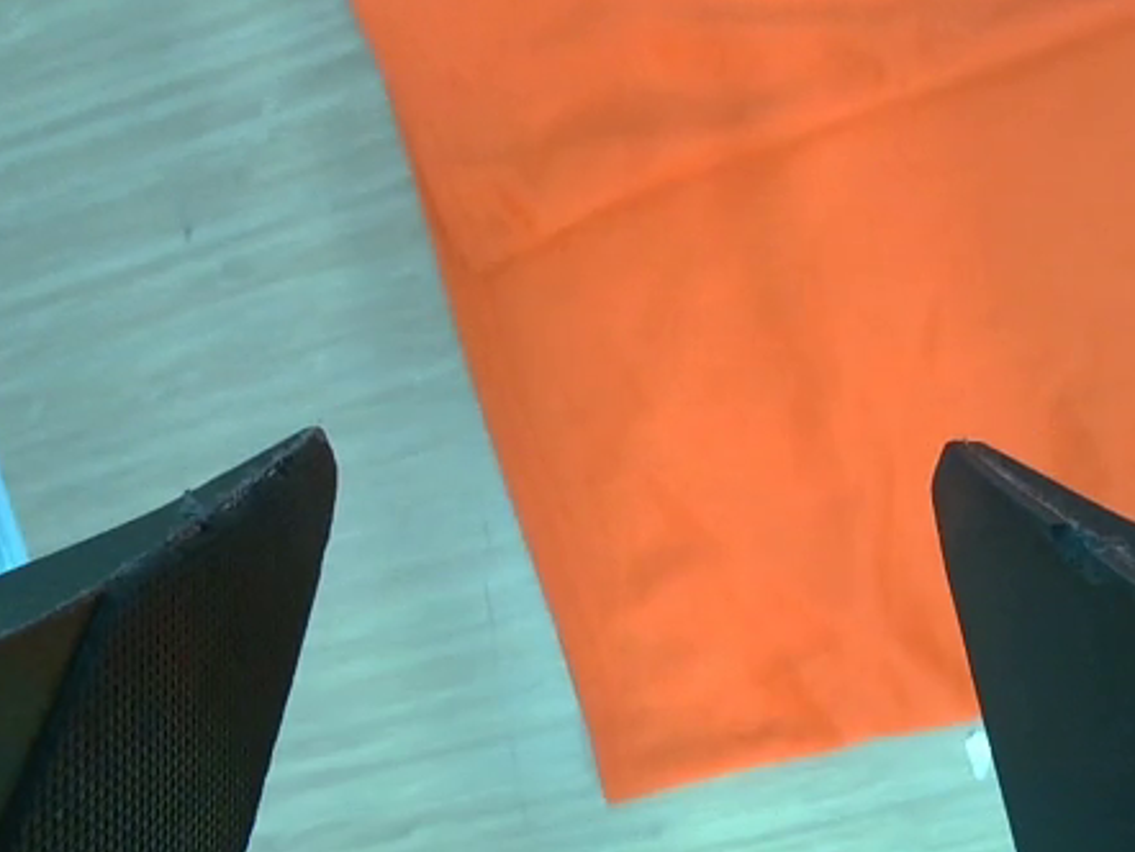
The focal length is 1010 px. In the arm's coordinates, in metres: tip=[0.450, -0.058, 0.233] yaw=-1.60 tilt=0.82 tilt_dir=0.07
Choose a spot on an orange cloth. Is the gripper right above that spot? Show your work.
Orange cloth: pixel (1013, 93)
Going straight down, the gripper lands at: (715, 343)
Offset right in the picture ~ 0.104 m
Offset up in the picture ~ 0.088 m
Picture right, in the arm's axes = (cos(yaw), sin(yaw)) = (cos(-1.60), sin(-1.60)) = (-0.029, -1.000)
Picture up, in the arm's axes = (-sin(yaw), cos(yaw)) = (1.000, -0.029)
Move = offset right * picture right + offset up * picture up = 0.104 * (-0.029, -1.000) + 0.088 * (1.000, -0.029) = (0.085, -0.107) m
Goal = tip + move = (0.450, -0.058) + (0.085, -0.107) = (0.535, -0.165) m
Distance to move = sqrt(0.085**2 + (-0.107)**2) = 0.137 m
Lined up (within 0.02 m)? 0.137 >= 0.02, so no
